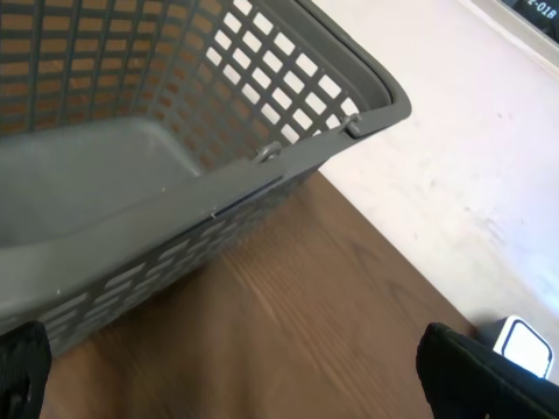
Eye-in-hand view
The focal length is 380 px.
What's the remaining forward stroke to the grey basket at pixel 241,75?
39.1 centimetres.

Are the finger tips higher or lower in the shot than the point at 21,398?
Higher.

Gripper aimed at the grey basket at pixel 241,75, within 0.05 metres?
Yes.

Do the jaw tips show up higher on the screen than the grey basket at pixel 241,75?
No.

